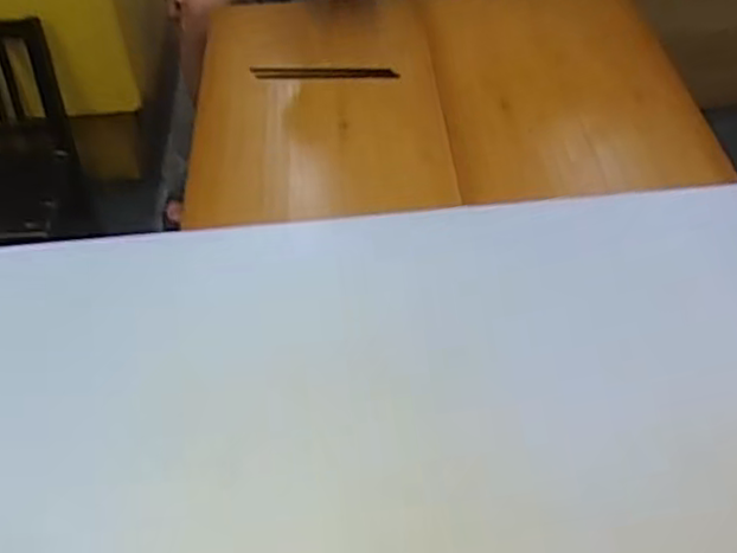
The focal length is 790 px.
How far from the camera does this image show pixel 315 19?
4.876 ft

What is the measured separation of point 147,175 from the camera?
2.156m

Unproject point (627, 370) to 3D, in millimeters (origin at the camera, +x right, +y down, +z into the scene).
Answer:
(240, 87, 744)

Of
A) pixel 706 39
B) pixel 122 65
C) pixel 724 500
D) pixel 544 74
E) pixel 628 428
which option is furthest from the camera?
pixel 706 39

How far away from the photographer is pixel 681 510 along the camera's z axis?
63.5 centimetres

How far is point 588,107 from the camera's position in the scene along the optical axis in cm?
126.6

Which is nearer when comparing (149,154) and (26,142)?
(26,142)

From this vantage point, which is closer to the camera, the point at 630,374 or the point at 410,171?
the point at 630,374

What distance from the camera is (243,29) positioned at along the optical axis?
4.820ft

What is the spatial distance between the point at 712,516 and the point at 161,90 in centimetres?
193.4

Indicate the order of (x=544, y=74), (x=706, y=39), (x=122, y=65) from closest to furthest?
(x=544, y=74), (x=122, y=65), (x=706, y=39)

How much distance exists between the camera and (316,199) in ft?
3.765

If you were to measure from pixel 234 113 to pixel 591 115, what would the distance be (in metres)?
0.574

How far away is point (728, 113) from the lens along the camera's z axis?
2122mm

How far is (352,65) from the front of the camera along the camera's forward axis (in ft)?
4.535

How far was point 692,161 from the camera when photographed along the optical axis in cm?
115.9

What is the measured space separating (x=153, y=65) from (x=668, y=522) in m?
1.894

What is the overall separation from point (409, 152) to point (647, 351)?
55.9 centimetres

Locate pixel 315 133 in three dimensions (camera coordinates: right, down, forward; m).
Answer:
(-0.084, -0.227, 1.251)

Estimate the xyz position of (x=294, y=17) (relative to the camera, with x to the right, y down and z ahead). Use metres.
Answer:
(-0.142, -0.497, 1.506)

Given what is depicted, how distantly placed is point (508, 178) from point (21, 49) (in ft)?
3.437

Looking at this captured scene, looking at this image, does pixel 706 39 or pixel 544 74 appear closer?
pixel 544 74

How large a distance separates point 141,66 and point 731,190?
1712mm
